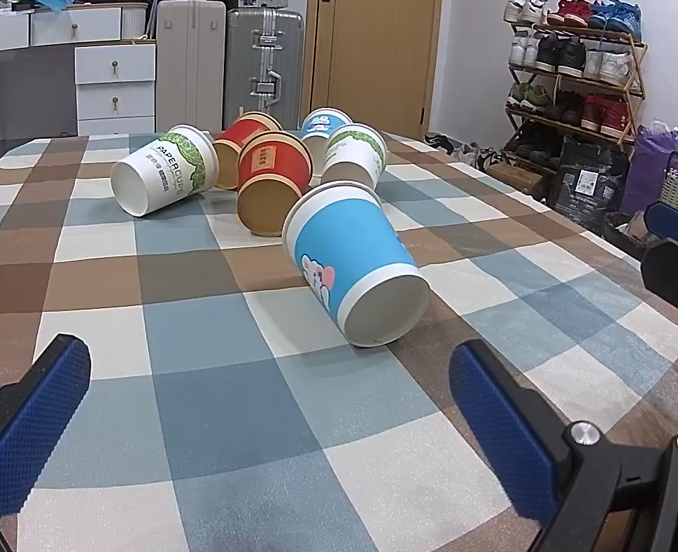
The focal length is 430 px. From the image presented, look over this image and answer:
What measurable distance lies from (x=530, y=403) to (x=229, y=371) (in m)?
0.16

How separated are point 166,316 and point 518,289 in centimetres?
26.0

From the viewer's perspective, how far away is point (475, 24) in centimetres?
230.3

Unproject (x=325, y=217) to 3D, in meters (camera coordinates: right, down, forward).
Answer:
(-0.008, -0.034, 0.251)

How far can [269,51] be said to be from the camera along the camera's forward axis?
1.66 metres

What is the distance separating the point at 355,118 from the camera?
2.58m

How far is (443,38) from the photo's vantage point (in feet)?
8.39

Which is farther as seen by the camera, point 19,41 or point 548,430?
point 19,41

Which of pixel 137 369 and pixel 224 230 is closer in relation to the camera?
pixel 137 369

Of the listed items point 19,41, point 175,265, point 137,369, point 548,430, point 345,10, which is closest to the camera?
point 548,430

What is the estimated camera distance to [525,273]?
0.35 m

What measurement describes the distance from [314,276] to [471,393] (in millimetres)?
152

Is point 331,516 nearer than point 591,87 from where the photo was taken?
Yes

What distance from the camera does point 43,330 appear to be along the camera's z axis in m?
0.20

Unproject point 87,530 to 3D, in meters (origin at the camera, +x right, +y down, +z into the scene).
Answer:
(-0.087, 0.101, 0.120)

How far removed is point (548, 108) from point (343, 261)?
6.384ft

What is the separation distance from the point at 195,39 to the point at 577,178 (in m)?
1.67

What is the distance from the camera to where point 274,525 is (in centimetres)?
14.4

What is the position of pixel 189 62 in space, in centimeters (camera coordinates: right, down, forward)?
(-60.9, -88.4, 155.4)

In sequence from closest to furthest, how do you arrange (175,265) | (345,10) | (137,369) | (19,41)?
(137,369) → (175,265) → (19,41) → (345,10)

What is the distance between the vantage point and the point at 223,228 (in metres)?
0.35

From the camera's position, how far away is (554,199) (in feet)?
5.14

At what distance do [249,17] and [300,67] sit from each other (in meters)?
0.33
